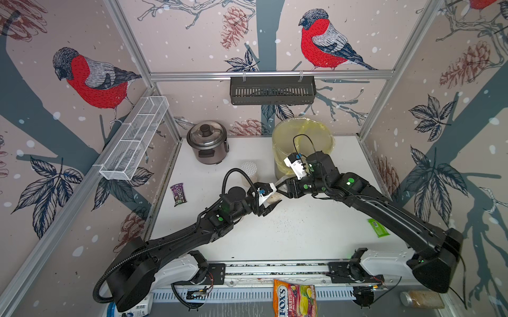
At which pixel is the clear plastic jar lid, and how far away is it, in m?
(322, 217), 0.899 m
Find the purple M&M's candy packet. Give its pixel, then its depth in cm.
(177, 190), 97.7 cm
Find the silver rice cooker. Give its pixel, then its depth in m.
(207, 139), 0.982 m
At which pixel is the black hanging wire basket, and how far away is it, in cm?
(244, 91), 95.6 cm
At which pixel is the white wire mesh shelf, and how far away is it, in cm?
(154, 106), 95.1 cm
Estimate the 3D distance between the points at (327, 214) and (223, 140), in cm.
63.2
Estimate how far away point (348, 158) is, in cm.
111.6
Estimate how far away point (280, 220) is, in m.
0.890
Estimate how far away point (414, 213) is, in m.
0.834
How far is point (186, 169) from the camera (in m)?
1.089
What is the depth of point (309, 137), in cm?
53.8
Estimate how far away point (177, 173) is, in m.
1.075
